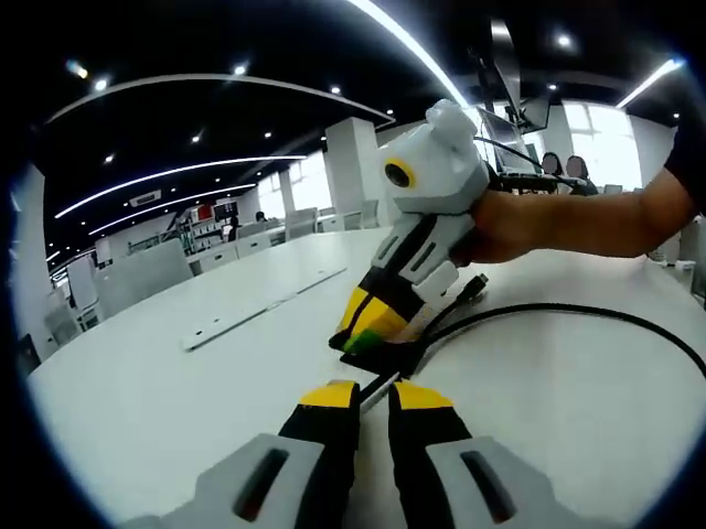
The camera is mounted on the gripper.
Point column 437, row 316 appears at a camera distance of 20 cm.
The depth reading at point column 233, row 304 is 33 cm.
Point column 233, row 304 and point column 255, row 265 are 33 cm apart.
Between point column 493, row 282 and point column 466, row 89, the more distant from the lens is point column 466, row 89.
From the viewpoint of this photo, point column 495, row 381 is 12 cm away.
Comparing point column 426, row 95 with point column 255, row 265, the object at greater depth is point column 426, row 95.
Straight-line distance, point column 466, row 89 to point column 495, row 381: 441 cm.
